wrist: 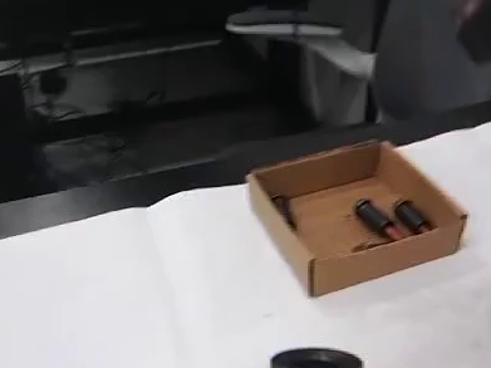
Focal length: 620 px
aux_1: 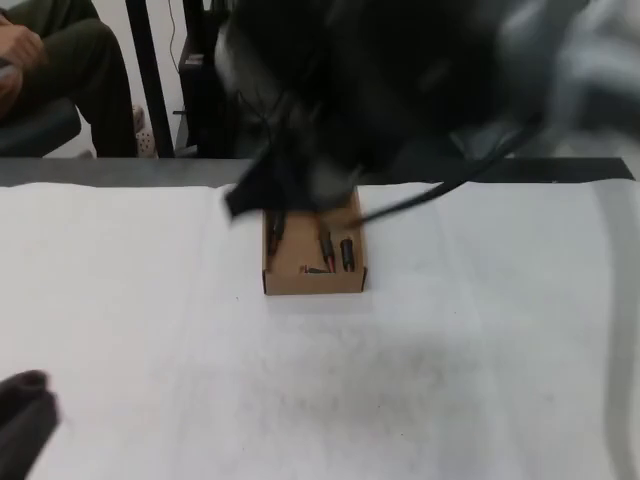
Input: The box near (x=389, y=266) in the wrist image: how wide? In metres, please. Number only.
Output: 0.164
